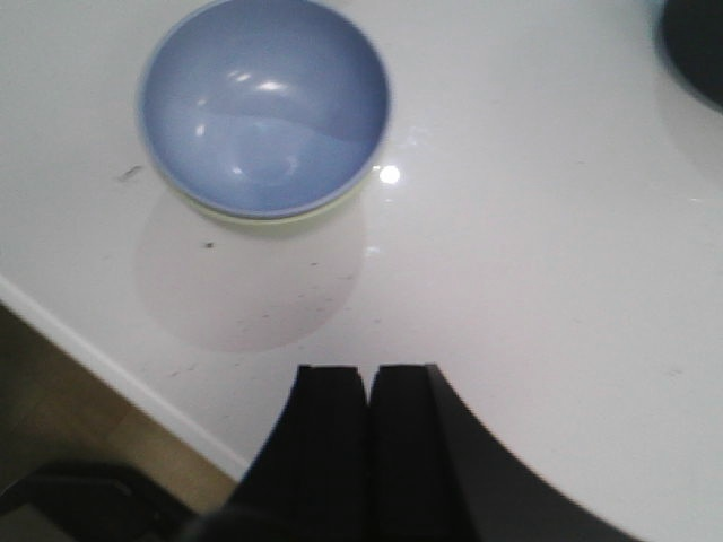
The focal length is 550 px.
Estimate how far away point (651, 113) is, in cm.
40.5
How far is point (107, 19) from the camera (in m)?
0.408
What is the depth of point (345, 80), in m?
0.338
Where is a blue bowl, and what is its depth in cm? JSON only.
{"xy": [264, 93], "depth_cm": 35.2}
